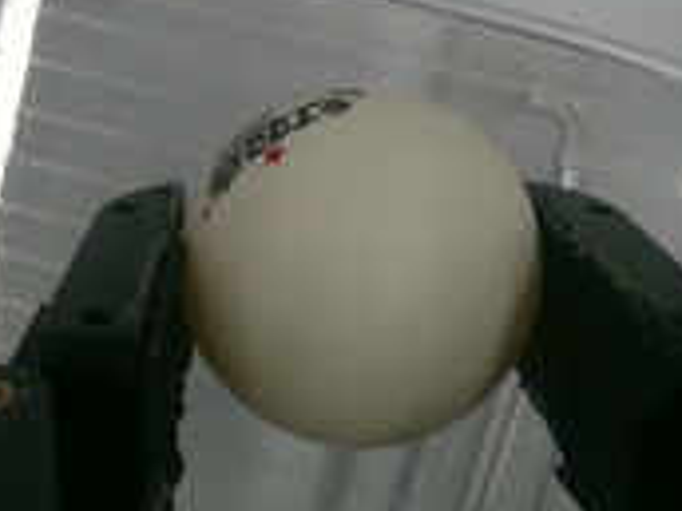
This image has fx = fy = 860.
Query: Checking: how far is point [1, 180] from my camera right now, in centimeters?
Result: 17.6 centimeters
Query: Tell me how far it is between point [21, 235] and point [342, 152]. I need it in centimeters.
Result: 11.6 centimeters
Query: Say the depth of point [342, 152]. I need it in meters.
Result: 0.086 meters
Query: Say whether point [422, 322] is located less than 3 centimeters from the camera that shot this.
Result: no
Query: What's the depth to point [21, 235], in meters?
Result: 0.179 meters
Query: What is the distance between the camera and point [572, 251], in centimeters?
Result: 8.8 centimeters
